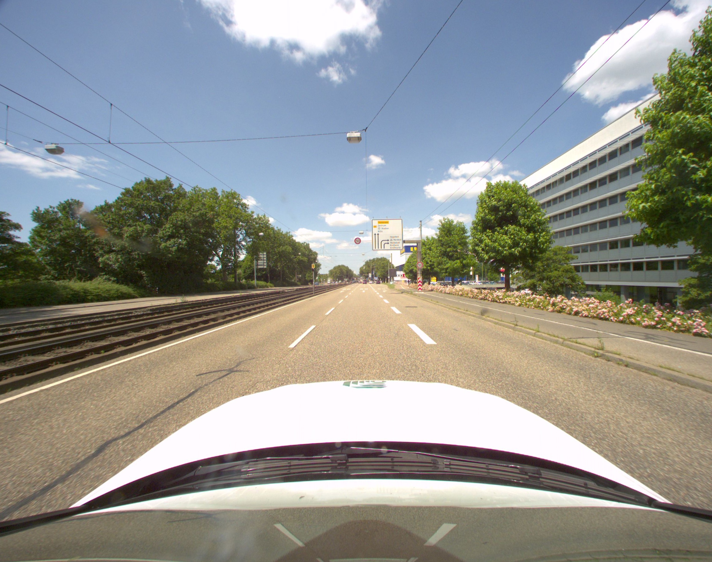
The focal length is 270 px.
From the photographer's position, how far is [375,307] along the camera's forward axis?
1547 centimetres

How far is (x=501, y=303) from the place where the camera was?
1542cm

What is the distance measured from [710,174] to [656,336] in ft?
12.1

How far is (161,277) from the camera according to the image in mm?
30126

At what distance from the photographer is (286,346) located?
20.8ft

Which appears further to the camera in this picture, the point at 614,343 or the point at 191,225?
the point at 191,225

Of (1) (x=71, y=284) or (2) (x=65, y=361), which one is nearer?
(2) (x=65, y=361)

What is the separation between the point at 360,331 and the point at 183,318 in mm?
9030

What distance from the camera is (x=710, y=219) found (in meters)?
7.35

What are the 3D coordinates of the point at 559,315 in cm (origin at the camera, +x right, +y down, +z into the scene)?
(750, 136, 1004)

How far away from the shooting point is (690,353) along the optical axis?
4.97 m

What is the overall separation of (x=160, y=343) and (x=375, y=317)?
739 cm

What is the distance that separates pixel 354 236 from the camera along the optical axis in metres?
30.2

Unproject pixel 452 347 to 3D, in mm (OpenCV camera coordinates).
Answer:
(2106, 1552, 6171)

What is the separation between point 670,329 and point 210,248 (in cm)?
3793

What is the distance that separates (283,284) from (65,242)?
5319 cm

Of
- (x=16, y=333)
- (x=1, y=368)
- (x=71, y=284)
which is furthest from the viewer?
(x=71, y=284)

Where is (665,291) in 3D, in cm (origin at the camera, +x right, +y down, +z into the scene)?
(4151, 166, 3633)

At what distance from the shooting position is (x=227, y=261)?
145 ft

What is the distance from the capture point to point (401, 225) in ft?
97.8

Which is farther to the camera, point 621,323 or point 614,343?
point 621,323

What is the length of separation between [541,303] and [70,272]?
40528 mm

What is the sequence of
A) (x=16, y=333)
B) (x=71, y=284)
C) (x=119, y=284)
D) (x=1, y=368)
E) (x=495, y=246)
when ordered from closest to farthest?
1. (x=1, y=368)
2. (x=16, y=333)
3. (x=495, y=246)
4. (x=71, y=284)
5. (x=119, y=284)
